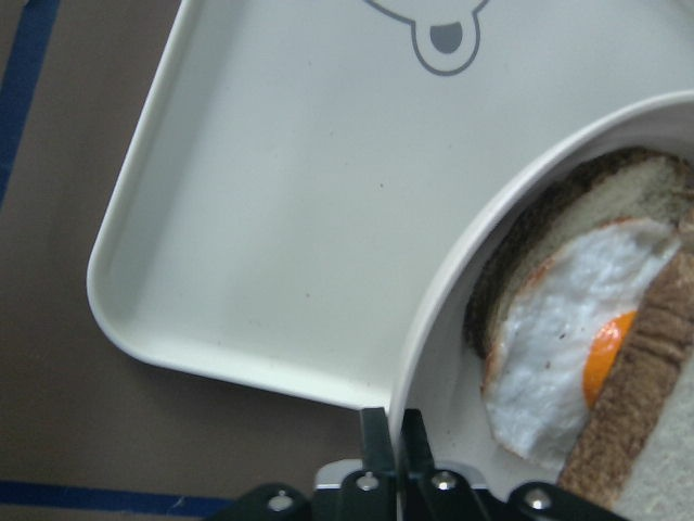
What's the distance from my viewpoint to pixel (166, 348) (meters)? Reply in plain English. Pixel (166, 348) sits 0.208m from the camera.
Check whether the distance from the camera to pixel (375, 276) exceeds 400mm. no
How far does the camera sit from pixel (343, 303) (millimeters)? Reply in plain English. In this image, the depth of pixel (343, 303) is roughly 239mm.
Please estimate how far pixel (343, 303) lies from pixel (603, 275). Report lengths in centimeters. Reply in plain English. The real-world distance between pixel (343, 303) and pixel (603, 275) is approximately 11.9cm.
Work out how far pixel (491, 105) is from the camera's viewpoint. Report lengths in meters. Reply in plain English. From where the picture was taken, pixel (491, 105) is about 0.249m away.
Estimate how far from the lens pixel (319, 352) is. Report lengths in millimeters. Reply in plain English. The z-distance from the camera to pixel (319, 352) is 239mm.
